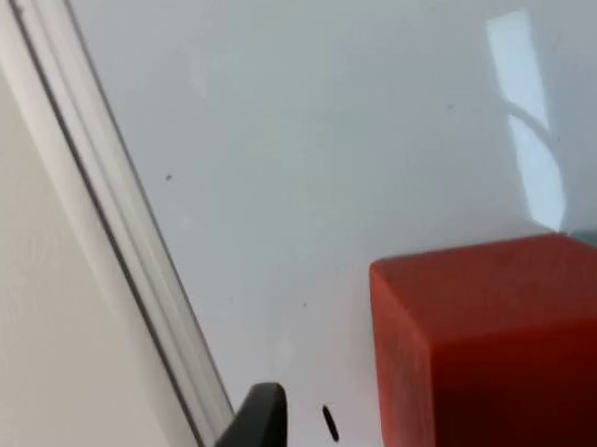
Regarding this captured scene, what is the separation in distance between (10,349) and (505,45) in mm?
152

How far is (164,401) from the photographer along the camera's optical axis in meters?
0.183

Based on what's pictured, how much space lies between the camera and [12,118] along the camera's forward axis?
0.166m

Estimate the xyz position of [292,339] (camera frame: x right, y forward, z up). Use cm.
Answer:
(-0.2, 18.3, -3.2)

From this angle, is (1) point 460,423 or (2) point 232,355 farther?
(2) point 232,355

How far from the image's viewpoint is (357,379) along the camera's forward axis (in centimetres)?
18.8

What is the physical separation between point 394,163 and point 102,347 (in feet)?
0.302

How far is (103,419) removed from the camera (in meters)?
0.182

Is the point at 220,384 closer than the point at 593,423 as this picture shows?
No

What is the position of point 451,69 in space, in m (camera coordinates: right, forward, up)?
(0.040, 0.177, 0.041)

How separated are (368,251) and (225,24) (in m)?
0.069

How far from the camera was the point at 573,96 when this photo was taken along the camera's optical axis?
0.600ft

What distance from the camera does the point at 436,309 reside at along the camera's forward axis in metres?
0.140

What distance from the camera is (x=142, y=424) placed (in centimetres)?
18.4

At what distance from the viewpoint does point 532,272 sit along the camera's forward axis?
0.155m

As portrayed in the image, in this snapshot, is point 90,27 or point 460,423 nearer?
point 460,423

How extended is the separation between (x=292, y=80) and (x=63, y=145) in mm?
59

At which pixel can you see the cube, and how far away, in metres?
(522, 358), 0.127 metres
